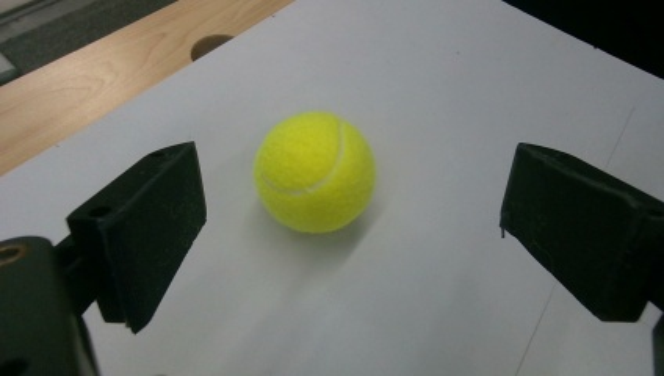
**What gripper opening do I need for the fuzzy yellow tennis ball in centimeters? Just the number.**
6.1

